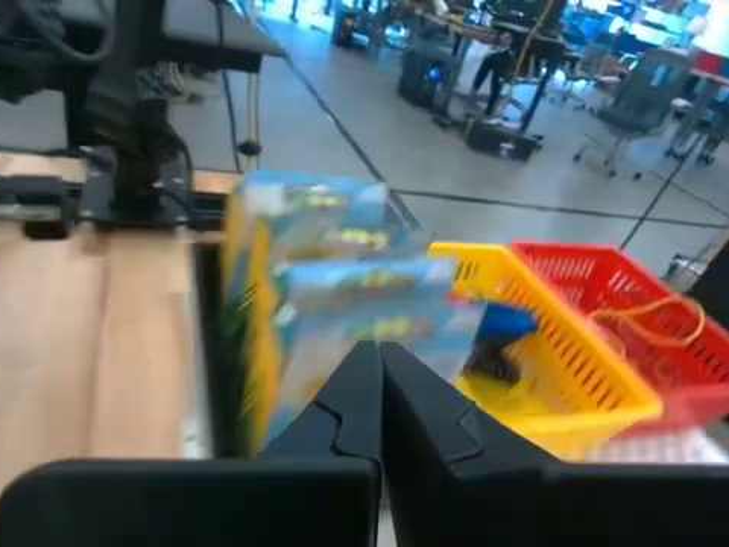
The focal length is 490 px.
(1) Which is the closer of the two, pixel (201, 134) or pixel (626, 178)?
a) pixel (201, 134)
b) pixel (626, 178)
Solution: a
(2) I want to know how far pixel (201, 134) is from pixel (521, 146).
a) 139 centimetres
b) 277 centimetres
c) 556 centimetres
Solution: b
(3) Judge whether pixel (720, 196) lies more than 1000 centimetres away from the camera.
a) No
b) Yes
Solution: a
